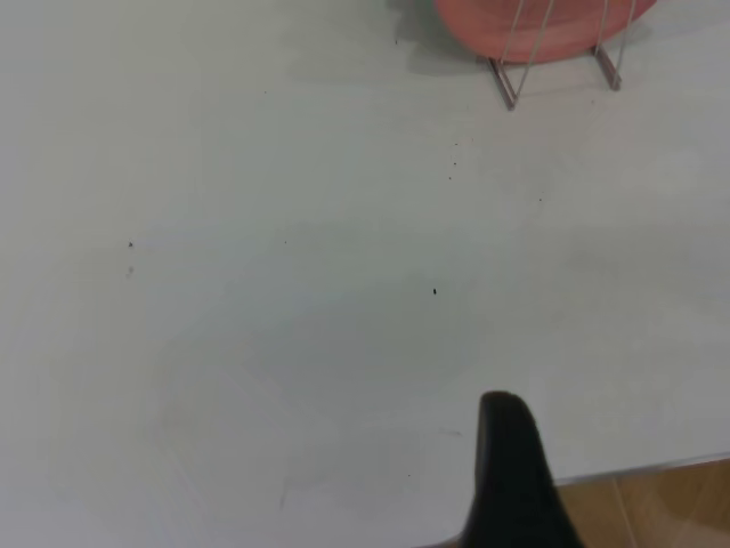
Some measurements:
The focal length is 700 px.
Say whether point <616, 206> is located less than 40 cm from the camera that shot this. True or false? False.
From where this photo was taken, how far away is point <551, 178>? Around 50.8 cm.
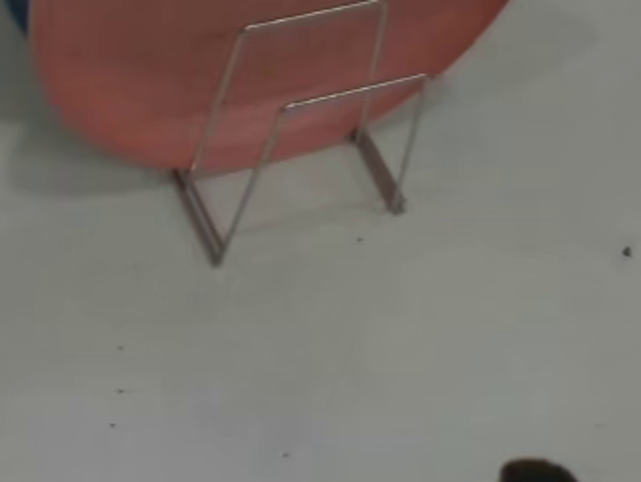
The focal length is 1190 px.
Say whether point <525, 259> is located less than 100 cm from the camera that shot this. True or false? True.
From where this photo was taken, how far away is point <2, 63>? Around 51.4 cm.
